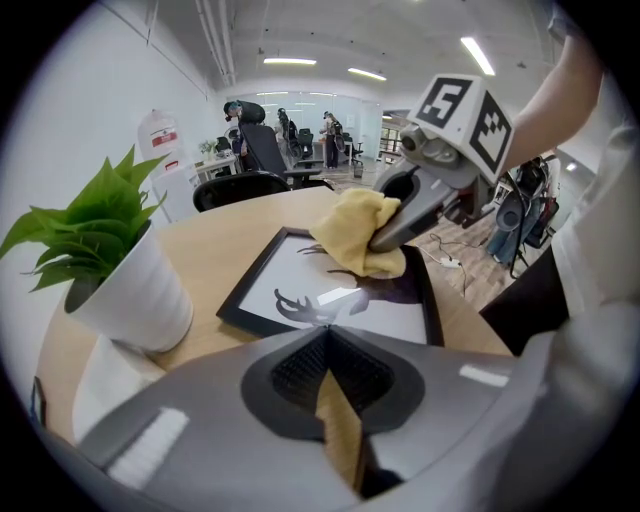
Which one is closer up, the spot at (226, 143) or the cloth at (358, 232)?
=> the cloth at (358, 232)
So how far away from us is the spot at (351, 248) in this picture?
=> 14.9 centimetres
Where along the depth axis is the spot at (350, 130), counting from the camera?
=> 412.2 centimetres
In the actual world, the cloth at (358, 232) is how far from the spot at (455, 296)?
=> 14.2 centimetres
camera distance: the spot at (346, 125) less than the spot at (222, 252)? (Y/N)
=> N
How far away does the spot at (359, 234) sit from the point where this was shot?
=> 14.6 centimetres
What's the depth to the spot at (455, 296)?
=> 14.0 centimetres
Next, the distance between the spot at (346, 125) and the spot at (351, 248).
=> 570.3 centimetres
